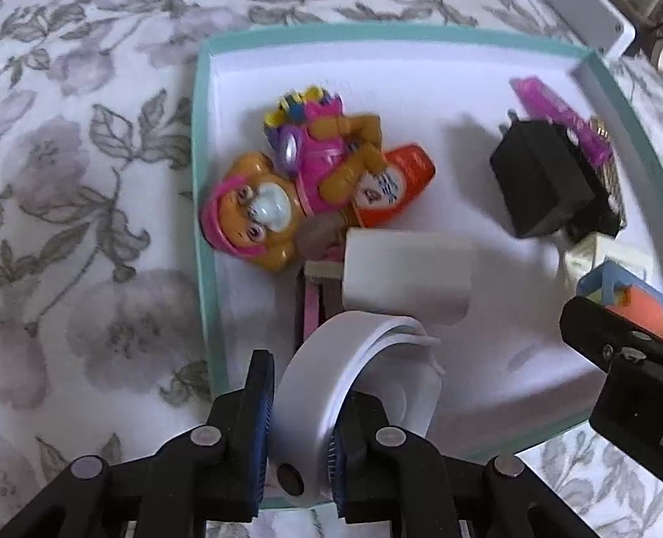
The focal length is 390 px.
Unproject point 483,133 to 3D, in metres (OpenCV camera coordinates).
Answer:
(0.092, -0.079, 0.209)

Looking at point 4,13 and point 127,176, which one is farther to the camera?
point 4,13

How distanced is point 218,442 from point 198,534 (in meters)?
0.023

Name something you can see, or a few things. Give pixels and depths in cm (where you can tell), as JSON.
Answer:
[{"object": "teal-rimmed white tray", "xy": [203, 167], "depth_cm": 16.3}, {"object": "white ring-shaped band", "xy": [322, 383]}]

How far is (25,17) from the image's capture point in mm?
223

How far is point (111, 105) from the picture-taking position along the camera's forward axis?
0.196m

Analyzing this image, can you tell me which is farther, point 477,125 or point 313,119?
point 477,125

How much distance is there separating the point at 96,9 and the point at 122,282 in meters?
0.244

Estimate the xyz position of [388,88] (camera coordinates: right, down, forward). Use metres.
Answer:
(0.036, -0.106, 0.212)

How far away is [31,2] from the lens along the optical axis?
0.231 meters

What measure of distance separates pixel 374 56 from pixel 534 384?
206 millimetres

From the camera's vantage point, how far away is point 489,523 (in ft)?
0.199

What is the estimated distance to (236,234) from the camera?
144 millimetres

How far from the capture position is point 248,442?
0.252ft

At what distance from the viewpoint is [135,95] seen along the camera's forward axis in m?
0.199

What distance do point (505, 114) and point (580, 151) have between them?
5.9 cm

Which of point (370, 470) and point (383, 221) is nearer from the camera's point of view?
point (370, 470)

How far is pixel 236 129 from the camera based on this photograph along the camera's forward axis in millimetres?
193
